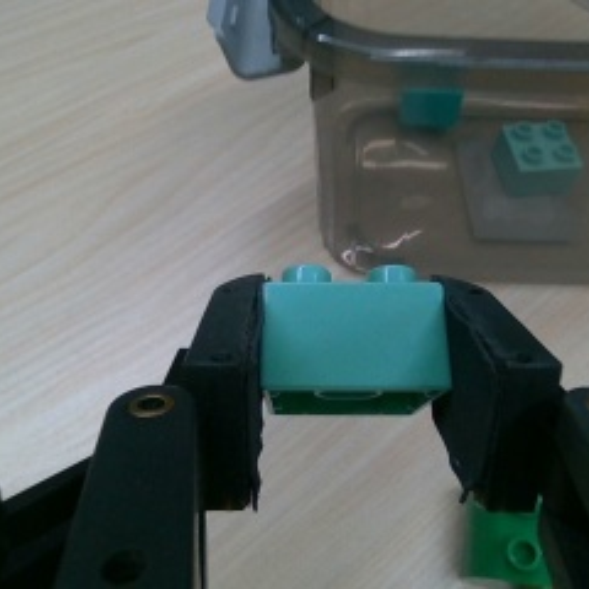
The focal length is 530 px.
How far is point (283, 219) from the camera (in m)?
0.269
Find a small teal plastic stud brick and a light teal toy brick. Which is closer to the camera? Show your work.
Small teal plastic stud brick: at (538, 163), depth ≈ 17.0 cm
Light teal toy brick: at (354, 357), depth ≈ 9.4 cm
Comparison: 9.4 < 17.0
Closer to the camera: light teal toy brick
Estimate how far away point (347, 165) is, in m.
0.184
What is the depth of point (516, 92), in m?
0.133
